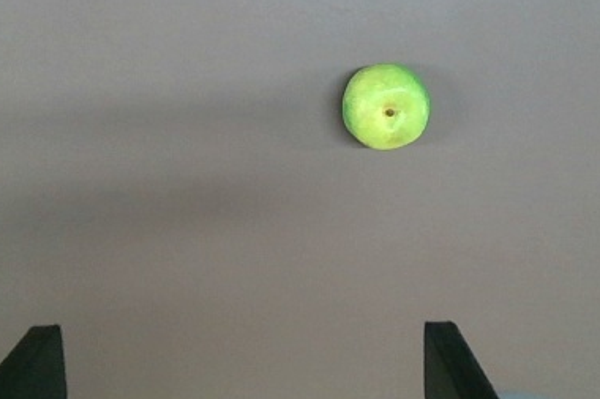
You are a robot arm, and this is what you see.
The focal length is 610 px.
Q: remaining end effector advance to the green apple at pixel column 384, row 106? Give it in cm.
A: roughly 40.0 cm
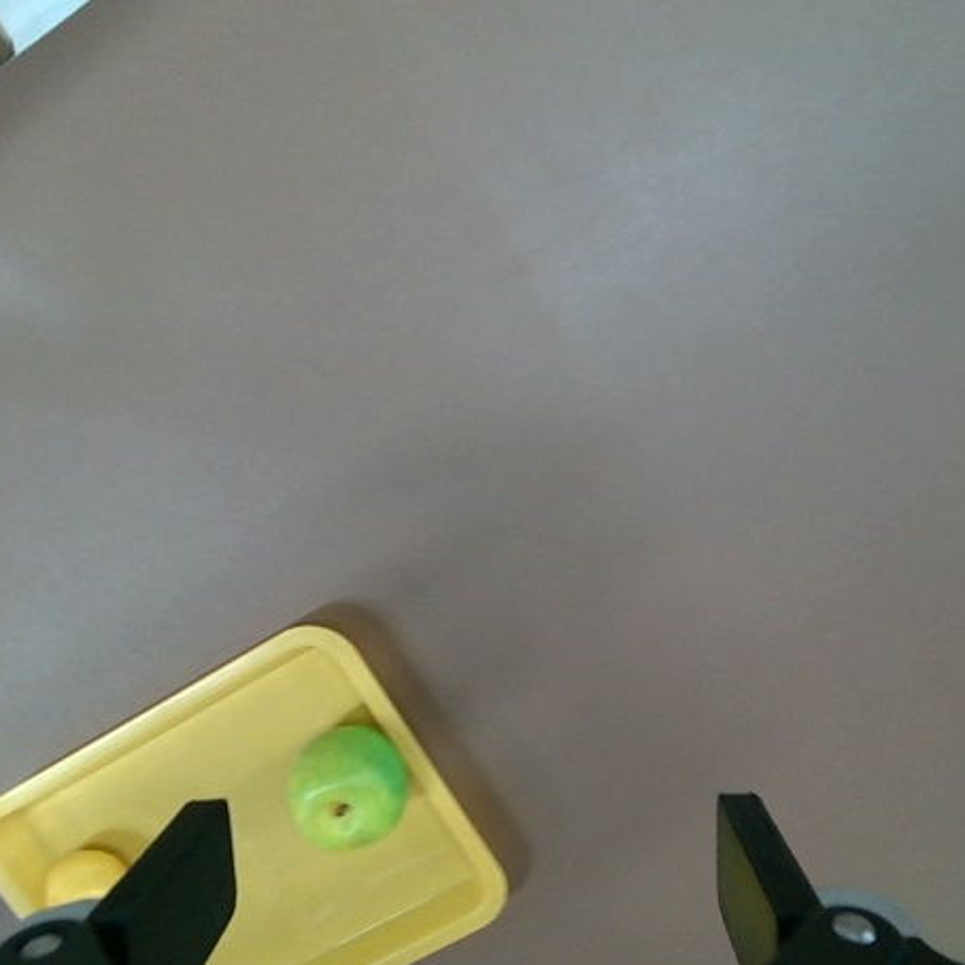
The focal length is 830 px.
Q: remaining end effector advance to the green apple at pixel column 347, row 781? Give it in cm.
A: roughly 37.5 cm
